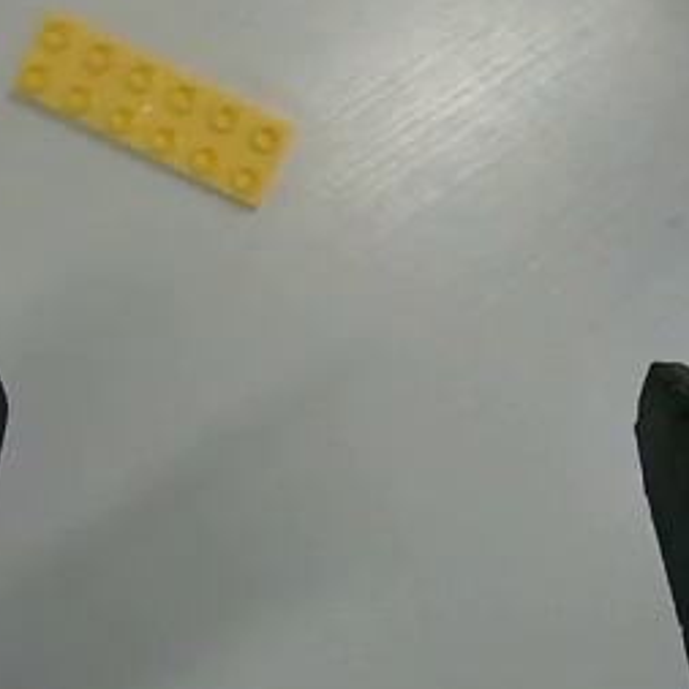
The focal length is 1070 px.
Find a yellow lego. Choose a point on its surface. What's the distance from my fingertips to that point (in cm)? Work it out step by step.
Where the fingertips would meet: pixel (314, 382), depth: about 14.9 cm
Yellow lego: pixel (85, 74), depth: about 36.9 cm
Ahead = object depth - fingertip depth = 36.9 - 14.9 = 22.0 cm
Right of the fingertips: about -8.8 cm
Down from the fingertips: about -8.2 cm
Straight-line distance = sqrt(ahead^2 + right^2 + down^2) = sqrt(22.0^2 + (-8.8)^2 + (-8.2)^2) = 25.1 cm
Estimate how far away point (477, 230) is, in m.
0.39
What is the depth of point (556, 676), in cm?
39.6
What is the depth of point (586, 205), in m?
0.39
